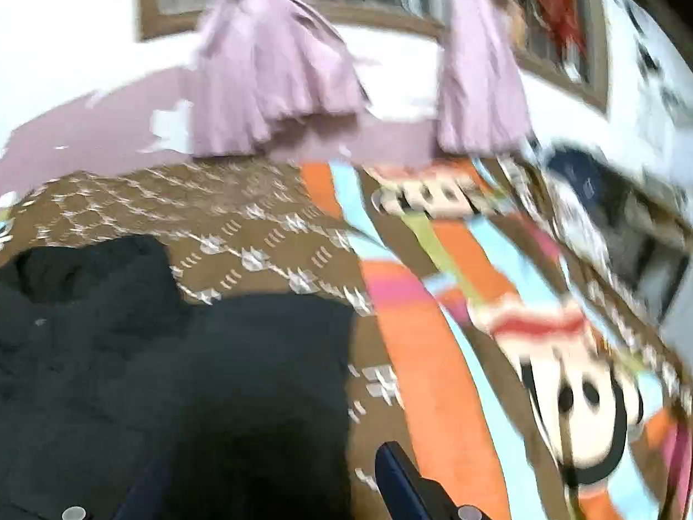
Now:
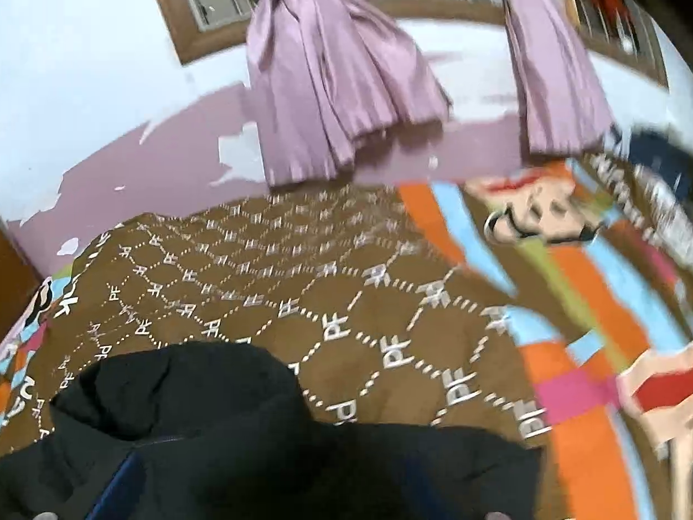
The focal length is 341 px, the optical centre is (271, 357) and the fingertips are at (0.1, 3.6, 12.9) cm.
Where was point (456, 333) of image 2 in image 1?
[308, 249]
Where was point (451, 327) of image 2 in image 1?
[305, 245]
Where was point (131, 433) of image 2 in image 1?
[45, 301]
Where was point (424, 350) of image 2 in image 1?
[280, 259]
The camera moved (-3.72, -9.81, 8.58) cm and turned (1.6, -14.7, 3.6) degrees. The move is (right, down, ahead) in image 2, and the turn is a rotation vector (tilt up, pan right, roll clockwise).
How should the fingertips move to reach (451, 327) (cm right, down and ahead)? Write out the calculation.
Same point in image 1: (305, 245)
Lens distortion: noticeable, but triangulation still works here
With the camera's turn undone = (305, 245) rotated by (-1.6, 14.7, -3.6) degrees = (390, 244)
Shift in y = 244 − 327 = -83 px
Pixels from centre = 244 − 357 = -113 px
Depth = (focal length × move down − pixels from centre × move ahead) ÷ shift = (341 × (-9.81) − (-113) × 8.58) ÷ (-83) = (-3345.21 − (-969.54)) ÷ (-83) = -2375.67 ÷ (-83) = 28.6 cm
Right of the camera ≈ 16.7 cm
Down from the camera ≈ -2.9 cm
Offset = (right, down, depth) − fingertips = (16.7, -2.9, 28.6) − (0.1, 3.6, 12.9) = (16.6, -6.5, 15.7) cm
Between the fingers? no
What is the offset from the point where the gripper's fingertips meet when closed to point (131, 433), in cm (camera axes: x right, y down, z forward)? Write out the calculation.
Same point in image 1: (45, 301)
Lens distortion: too large to triangulate
Estimated depth ≈ 27.4 cm
Right of the camera ≈ -12.2 cm
Down from the camera ≈ 6.6 cm
Offset = (right, down, depth) − fingertips = (-12.2, 6.6, 27.4) − (0.1, 3.6, 12.9) = (-12.3, 3.0, 14.5) cm
Between the fingers? no
